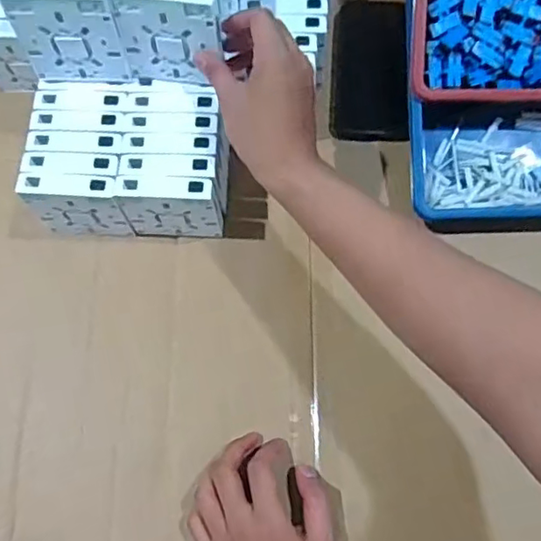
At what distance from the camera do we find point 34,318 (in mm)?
567

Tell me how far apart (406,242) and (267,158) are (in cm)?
13.2

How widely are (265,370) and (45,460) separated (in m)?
0.218

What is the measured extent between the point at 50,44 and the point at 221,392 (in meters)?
0.343

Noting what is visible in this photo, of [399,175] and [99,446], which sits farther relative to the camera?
[399,175]

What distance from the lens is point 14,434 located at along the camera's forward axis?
53.0 cm

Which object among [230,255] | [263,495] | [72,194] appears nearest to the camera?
[263,495]

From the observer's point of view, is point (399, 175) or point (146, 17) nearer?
point (146, 17)

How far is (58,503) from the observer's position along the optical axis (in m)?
0.515

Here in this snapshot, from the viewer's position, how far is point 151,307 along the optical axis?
57.0cm

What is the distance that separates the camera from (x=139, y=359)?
0.558 metres

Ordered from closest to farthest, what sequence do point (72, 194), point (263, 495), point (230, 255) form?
point (263, 495)
point (72, 194)
point (230, 255)

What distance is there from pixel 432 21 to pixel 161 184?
301 millimetres

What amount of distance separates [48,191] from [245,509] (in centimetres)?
32.0

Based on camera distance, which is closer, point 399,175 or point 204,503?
point 204,503

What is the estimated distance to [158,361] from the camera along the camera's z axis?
556 millimetres

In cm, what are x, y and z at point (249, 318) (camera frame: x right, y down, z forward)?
(-2.1, 4.9, 55.6)

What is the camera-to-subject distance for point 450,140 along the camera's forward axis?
57.8 centimetres

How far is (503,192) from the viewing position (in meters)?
0.561

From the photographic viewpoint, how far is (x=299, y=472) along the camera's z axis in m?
0.486

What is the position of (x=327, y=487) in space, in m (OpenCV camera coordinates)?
(0.050, 0.193, 0.497)

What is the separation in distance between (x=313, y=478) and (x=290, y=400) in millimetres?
74

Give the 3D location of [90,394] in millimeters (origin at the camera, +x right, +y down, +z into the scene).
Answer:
(-173, 121, 550)
